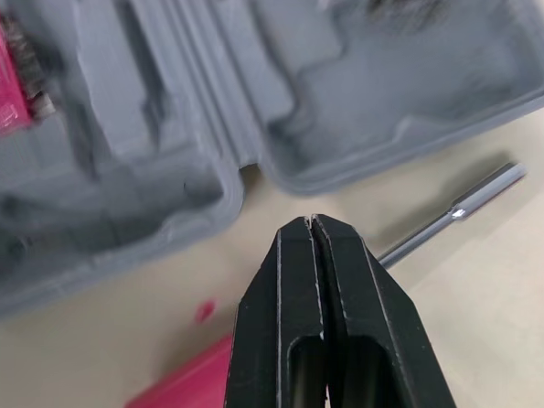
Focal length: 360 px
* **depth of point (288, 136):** 14.4cm
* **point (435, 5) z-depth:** 16.1cm
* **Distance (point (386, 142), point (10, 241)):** 14.7cm
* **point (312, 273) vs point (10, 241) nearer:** point (312, 273)
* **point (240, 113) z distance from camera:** 14.1cm
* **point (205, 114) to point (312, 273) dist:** 9.4cm
